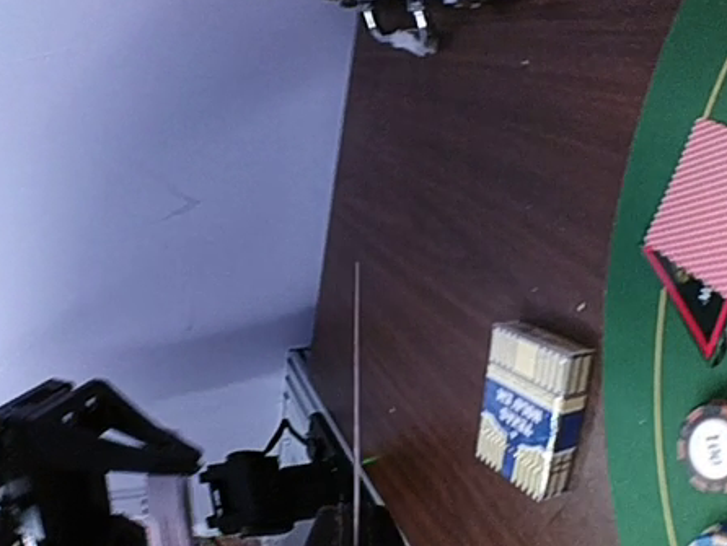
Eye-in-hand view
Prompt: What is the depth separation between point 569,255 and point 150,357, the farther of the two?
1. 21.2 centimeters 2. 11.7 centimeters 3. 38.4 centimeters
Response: 3

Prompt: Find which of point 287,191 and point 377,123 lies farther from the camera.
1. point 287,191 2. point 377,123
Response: 1

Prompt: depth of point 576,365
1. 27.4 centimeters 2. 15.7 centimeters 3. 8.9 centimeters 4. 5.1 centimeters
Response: 1

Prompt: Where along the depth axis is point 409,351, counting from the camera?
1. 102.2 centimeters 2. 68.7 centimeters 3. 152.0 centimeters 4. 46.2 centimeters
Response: 4

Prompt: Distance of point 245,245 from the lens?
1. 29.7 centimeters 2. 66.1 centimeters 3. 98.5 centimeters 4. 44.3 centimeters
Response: 2

